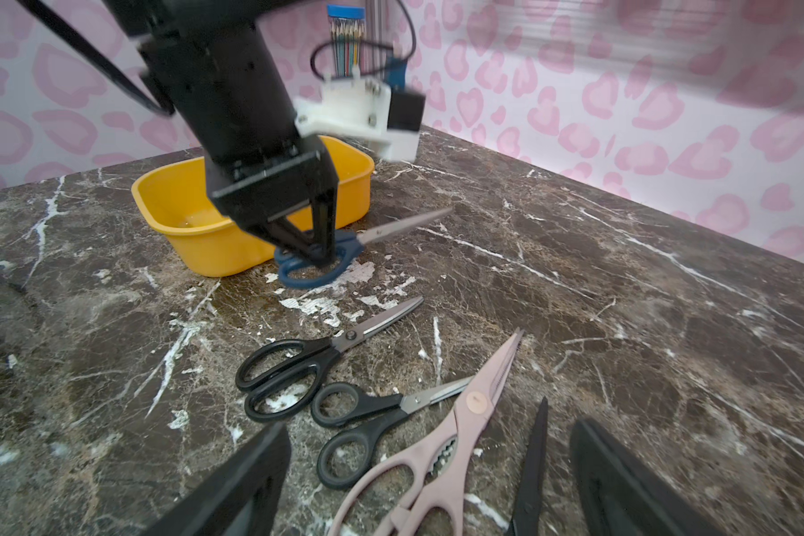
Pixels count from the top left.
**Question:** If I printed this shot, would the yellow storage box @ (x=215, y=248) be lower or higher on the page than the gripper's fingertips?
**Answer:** higher

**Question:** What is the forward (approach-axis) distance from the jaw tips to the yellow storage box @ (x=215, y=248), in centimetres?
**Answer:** 19.9

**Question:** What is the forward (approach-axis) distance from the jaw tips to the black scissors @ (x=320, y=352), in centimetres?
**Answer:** 13.2

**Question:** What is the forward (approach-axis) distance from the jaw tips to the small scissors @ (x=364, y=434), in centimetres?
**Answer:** 7.6

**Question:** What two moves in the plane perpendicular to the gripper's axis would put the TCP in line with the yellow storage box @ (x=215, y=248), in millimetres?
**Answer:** 201 left / 23 down

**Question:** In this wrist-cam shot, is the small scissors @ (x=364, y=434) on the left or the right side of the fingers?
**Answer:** left

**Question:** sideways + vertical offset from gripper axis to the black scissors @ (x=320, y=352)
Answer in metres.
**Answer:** 0.090 left / 0.083 down

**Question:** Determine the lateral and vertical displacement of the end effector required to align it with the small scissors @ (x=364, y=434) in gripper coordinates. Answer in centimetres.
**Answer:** 4.4 left / 10.1 down

